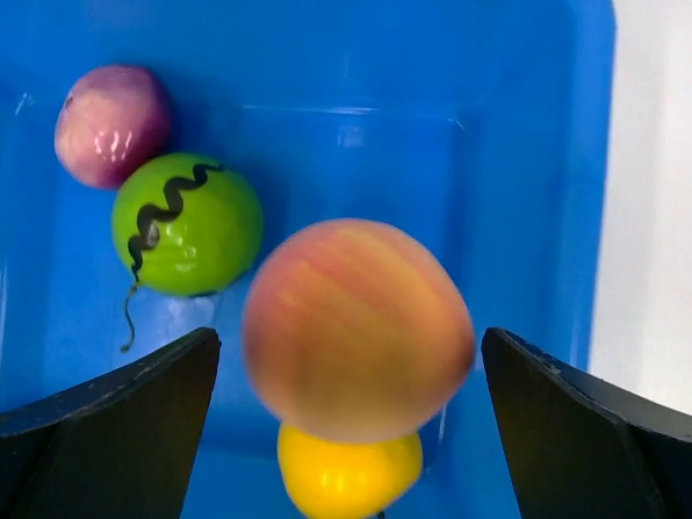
Operator: Which direction, right or left from the camera's perspective, does the yellow fruit near column 339, row 484 travel if someone pushes it directly toward the purple-pink fruit near column 114, row 122?
Robot: Left
Operator: Compared with the yellow fruit near column 339, row 484, which side edge of the frame is the purple-pink fruit near column 114, row 122 farther from, left or right?
Robot: Right
